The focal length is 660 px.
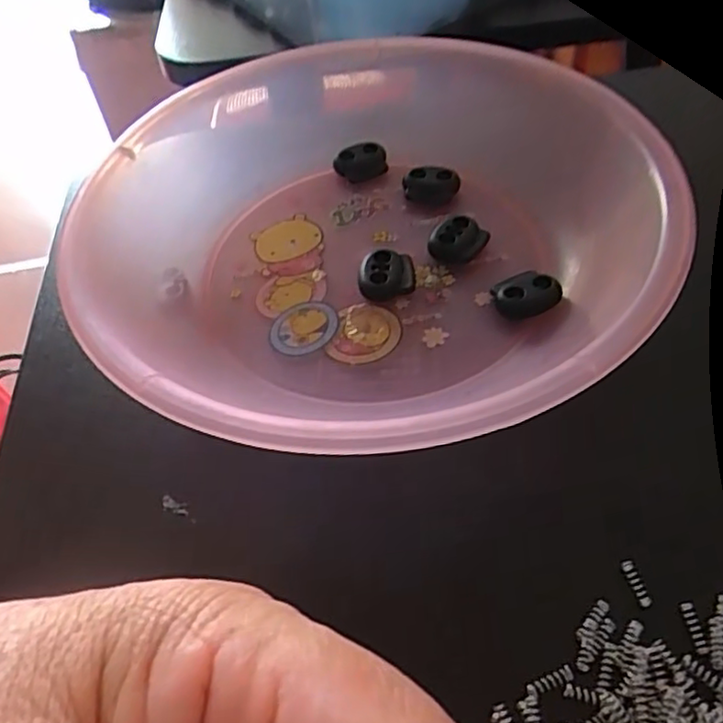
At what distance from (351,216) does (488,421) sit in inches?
5.03

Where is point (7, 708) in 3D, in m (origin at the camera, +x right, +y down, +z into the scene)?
(-0.045, 0.044, 0.084)

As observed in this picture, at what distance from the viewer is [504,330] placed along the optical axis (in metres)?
0.215

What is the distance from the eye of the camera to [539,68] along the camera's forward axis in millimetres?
257

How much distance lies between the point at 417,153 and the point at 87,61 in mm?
1306

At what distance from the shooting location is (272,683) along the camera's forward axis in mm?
86

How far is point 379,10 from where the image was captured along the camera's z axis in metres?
0.388

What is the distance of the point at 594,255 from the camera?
20.9 centimetres

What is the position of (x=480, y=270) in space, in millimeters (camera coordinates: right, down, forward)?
(42, -32, 232)

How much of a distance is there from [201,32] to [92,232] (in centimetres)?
26.0

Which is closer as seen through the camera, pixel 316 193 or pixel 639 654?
pixel 639 654

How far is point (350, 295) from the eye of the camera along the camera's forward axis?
227 mm

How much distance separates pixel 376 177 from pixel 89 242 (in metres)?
0.115

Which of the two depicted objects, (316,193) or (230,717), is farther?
(316,193)

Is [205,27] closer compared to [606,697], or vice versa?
[606,697]

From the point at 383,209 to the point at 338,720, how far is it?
204mm

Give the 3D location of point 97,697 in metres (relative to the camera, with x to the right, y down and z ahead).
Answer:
(-0.035, 0.044, 0.087)

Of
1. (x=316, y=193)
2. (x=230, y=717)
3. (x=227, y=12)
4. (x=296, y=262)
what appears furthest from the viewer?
(x=227, y=12)

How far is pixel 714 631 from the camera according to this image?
0.152 metres

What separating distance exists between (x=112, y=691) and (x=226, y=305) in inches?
6.26

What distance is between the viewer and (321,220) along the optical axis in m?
0.258

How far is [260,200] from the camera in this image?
26.8 centimetres

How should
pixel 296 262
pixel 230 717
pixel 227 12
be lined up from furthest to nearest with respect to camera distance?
1. pixel 227 12
2. pixel 296 262
3. pixel 230 717
